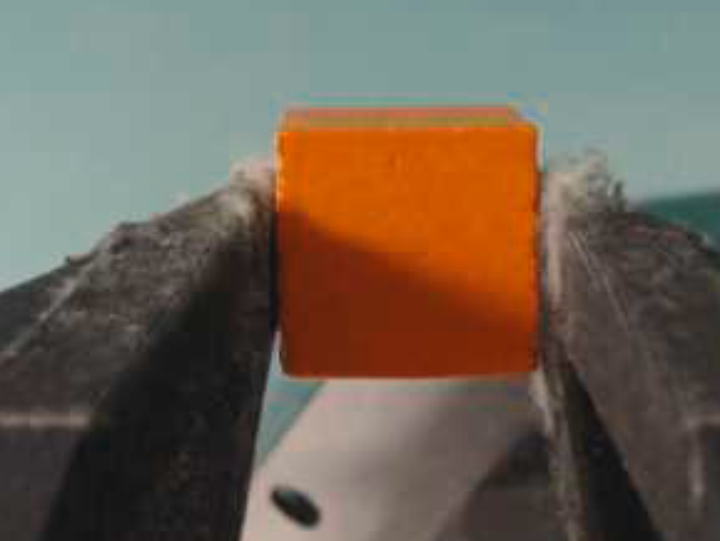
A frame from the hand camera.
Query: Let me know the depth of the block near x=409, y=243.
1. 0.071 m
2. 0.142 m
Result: 2. 0.142 m
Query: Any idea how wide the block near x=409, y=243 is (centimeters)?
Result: 2.3 cm
